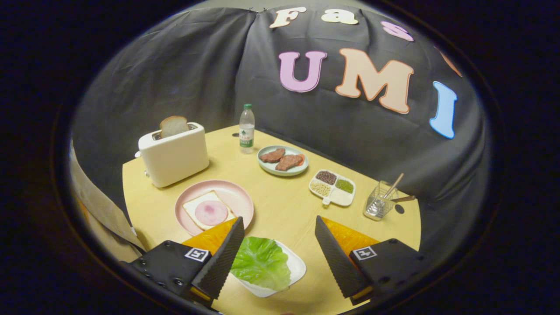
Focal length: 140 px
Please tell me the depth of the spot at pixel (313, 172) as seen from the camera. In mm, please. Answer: Roughly 552 mm.
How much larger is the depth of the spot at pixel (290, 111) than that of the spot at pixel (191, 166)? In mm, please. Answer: 321 mm behind.
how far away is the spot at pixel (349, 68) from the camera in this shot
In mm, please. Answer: About 413 mm from the camera.
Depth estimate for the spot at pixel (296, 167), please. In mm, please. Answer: That's 554 mm.
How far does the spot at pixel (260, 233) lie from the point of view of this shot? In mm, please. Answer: Its depth is about 306 mm.
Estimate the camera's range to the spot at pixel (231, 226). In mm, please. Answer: It's 113 mm away.
